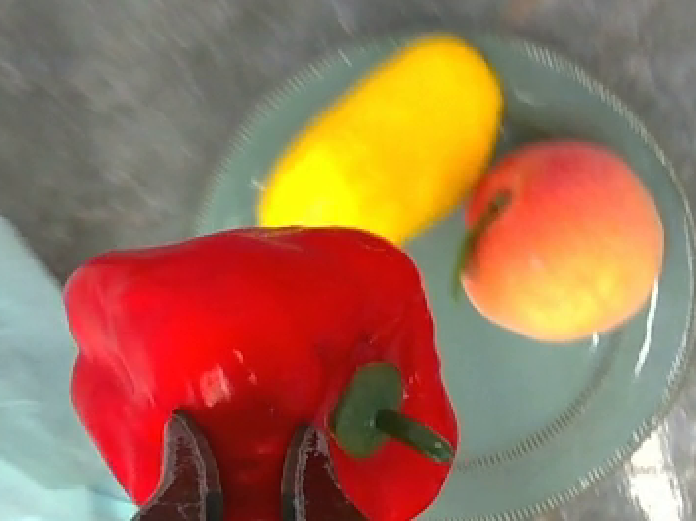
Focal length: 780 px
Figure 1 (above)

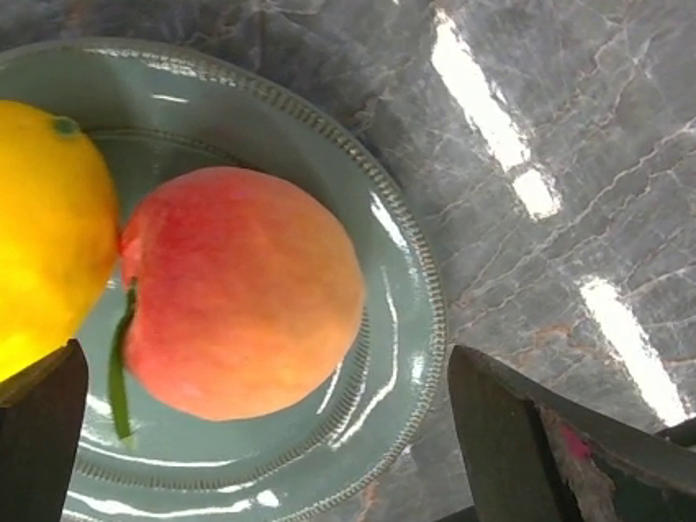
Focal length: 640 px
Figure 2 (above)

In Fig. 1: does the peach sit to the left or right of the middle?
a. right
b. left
a
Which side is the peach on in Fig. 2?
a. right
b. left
b
